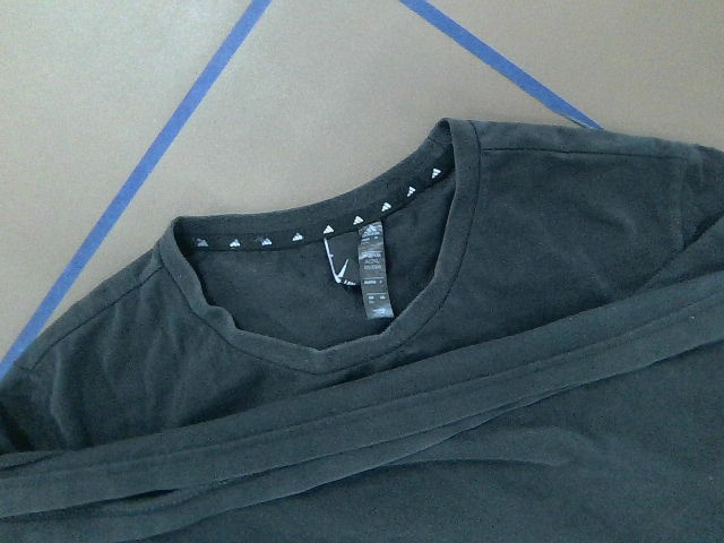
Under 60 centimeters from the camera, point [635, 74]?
Yes
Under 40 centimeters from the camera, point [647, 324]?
Yes
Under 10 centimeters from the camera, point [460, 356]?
No
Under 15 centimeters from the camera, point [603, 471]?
No
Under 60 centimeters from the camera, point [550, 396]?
Yes
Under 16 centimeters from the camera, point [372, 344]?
No
